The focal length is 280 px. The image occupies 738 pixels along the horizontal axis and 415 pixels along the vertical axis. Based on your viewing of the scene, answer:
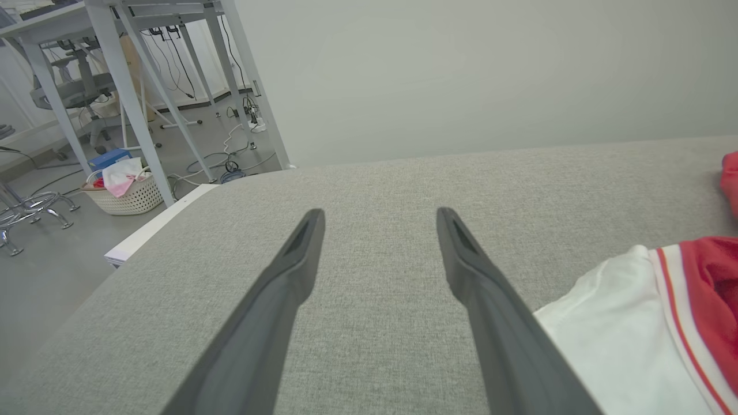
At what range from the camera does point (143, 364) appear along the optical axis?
0.200 metres

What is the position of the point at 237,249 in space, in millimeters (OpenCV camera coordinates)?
(-136, 54, 290)

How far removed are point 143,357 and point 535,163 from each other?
1.405 feet

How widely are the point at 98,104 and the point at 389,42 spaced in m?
2.788

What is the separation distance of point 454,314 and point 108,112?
9.895 feet

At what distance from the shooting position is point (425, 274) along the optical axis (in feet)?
0.716

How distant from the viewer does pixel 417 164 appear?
0.386m

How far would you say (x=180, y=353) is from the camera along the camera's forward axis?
20.2 cm

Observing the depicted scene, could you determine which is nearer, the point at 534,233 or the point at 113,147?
the point at 534,233

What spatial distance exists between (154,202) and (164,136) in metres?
1.369

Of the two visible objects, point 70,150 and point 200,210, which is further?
point 70,150

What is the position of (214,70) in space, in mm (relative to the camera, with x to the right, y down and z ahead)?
(-1447, -1205, 2597)

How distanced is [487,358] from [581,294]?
0.155 metres

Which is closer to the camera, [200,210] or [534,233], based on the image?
[534,233]

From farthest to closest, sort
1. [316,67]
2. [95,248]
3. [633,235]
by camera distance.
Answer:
[95,248]
[316,67]
[633,235]

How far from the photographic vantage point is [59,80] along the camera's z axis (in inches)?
82.29

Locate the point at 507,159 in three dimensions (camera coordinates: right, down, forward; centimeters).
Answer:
(17.9, -4.9, 35.7)

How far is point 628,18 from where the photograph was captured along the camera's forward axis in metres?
0.453

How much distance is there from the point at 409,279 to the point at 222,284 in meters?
0.168

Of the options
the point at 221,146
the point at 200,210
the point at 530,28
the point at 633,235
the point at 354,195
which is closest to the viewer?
the point at 633,235

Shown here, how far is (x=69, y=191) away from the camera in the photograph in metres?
1.628

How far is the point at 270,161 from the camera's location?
4.850ft

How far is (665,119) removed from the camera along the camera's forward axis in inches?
21.19
